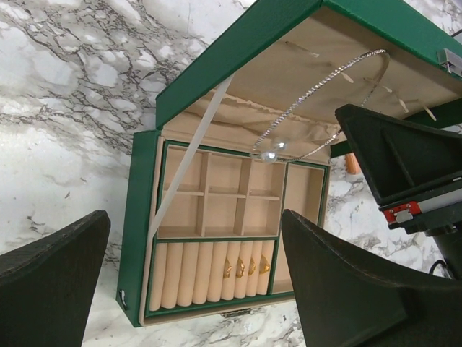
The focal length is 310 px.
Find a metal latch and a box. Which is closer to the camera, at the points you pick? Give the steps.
Metal latch: pixel (452, 61), depth ~ 17.3 cm
Box: pixel (203, 270), depth ~ 30.2 cm
Compare the depths: 17.3 < 30.2
Closer: metal latch
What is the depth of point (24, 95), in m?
0.26
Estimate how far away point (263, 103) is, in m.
0.26
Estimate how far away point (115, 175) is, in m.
0.31
